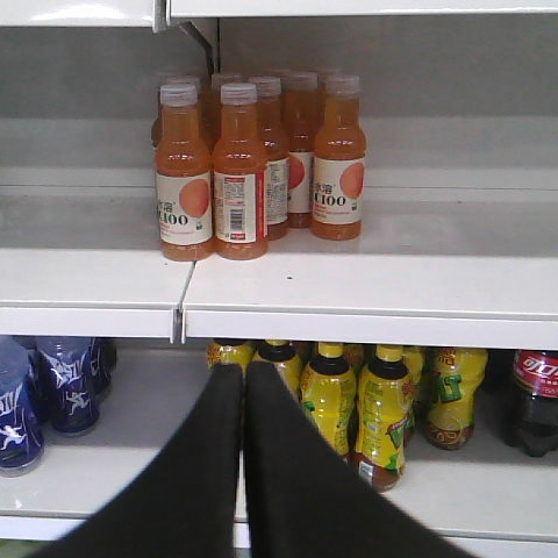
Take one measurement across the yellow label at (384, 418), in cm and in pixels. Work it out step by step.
Physical span ≈ 5.4 cm
Edge pixels: (359, 416), (406, 421)
Span in the image = sqrt((406 - 359)^2 + (421 - 416)^2) = 47 px
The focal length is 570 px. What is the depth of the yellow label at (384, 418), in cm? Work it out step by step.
Depth = focal length * physical span / span in the image = 570 * 5.4 / 47 = 65.5 cm
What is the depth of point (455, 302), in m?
0.580
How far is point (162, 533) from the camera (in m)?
0.062
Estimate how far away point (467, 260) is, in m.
0.667
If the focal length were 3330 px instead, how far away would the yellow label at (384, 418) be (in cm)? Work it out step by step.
Depth = focal length * physical span / span in the image = 3330 * 5.4 / 47 = 382.6 cm
